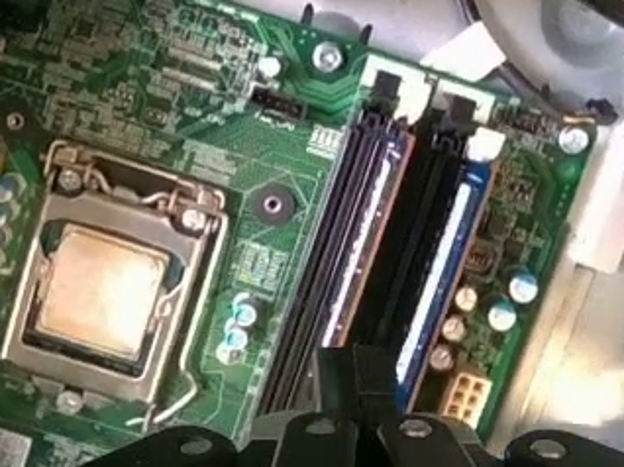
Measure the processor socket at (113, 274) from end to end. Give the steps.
Real size: about 6.7 cm
Edge pixels: (80, 390), (145, 167)
Size in pixels = sqrt((145 - 80)^2 + (390 - 167)^2) = 232 px
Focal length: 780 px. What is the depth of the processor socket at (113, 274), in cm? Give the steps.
Distance = focal length * real size / size in pixels = 780 * 6.7 / 232 = 22.5 cm
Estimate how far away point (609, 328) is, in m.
0.242
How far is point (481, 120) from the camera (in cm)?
21.6
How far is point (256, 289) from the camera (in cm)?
22.2
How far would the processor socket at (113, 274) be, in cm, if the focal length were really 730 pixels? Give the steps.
Distance = focal length * real size / size in pixels = 730 * 6.7 / 232 = 21.1 cm
